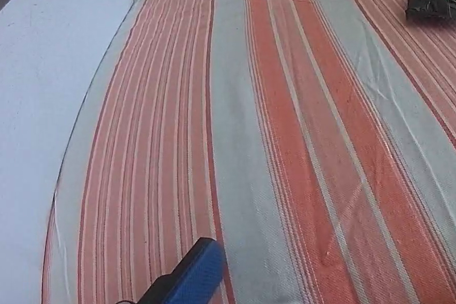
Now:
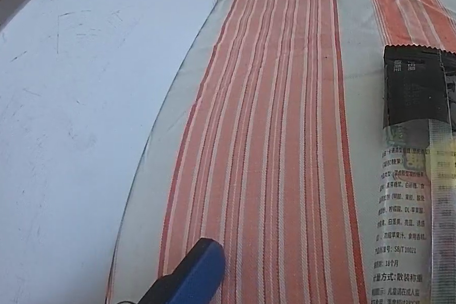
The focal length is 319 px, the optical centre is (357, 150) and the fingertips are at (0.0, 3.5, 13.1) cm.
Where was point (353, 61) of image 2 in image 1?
[221, 14]
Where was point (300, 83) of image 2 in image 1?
[185, 34]
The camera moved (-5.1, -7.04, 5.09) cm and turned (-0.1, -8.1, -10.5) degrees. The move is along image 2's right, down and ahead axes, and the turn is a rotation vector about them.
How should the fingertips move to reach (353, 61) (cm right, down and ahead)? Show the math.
Match in image 1: (221, 14)
Lens distortion: too large to triangulate
Depth ≈ 17.4 cm
Right of the camera = (x - centre x) * depth / focal length = (353 - 357) * 17.4 / 319 = -0.2 cm
Down from the camera = (y - centre y) * depth / focal length = (61 - 150) * 17.4 / 319 = -4.9 cm
From the fingertips = (right, down, depth) - fingertips = (-0.2, -4.9, 17.4) - (0.0, 3.5, 13.1) = (-0.2, -8.4, 4.3) cm
Is that point where the fingertips would close? no
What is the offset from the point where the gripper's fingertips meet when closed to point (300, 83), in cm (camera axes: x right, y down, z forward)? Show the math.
Match in image 1: (185, 34)
Lens distortion: too large to triangulate
Depth ≈ 16.5 cm
Right of the camera = (x - centre x) * depth / focal length = (300 - 357) * 16.5 / 319 = -2.9 cm
Down from the camera = (y - centre y) * depth / focal length = (83 - 150) * 16.5 / 319 = -3.5 cm
From the fingertips = (right, down, depth) - fingertips = (-2.9, -3.5, 16.5) - (0.0, 3.5, 13.1) = (-2.9, -7.0, 3.4) cm
Is that point where the fingertips would close? no
